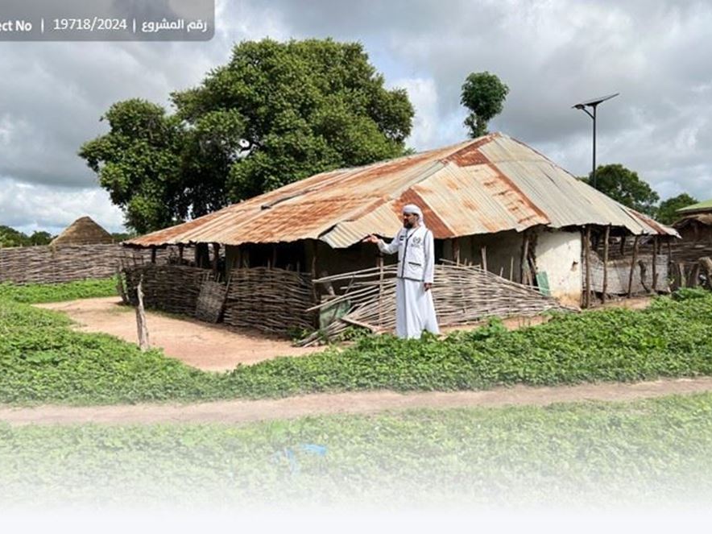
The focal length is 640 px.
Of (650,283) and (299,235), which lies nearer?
(299,235)

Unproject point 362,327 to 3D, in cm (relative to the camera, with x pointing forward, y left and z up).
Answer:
(1080, -10, -102)

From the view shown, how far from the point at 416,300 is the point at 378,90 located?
24113 mm

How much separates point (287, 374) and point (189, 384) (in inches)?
41.0

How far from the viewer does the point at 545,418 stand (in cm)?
519

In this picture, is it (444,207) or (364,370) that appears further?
(444,207)

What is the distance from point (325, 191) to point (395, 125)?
1624 centimetres

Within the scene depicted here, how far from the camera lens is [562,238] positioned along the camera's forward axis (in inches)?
607

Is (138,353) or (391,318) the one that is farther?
(391,318)

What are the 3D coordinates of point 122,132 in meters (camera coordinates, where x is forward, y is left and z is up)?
(29.89, 10.85, 6.26)

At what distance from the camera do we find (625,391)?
663 cm

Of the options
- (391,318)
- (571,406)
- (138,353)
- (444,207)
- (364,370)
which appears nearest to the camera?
(571,406)

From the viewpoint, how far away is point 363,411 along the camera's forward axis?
5832 millimetres

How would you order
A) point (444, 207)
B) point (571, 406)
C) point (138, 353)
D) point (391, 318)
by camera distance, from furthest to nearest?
point (444, 207)
point (391, 318)
point (138, 353)
point (571, 406)

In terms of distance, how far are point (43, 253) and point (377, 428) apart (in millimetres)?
24534

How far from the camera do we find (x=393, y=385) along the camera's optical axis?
6659 mm

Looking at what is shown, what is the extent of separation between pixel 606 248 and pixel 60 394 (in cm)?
1327

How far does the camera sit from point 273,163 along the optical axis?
26.1 metres

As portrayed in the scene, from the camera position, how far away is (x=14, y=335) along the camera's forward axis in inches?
391

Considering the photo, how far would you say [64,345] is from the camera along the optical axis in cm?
895

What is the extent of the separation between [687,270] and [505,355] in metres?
17.2

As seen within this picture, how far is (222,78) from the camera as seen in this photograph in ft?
87.9

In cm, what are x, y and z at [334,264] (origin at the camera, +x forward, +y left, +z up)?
(1355, 45, 5)
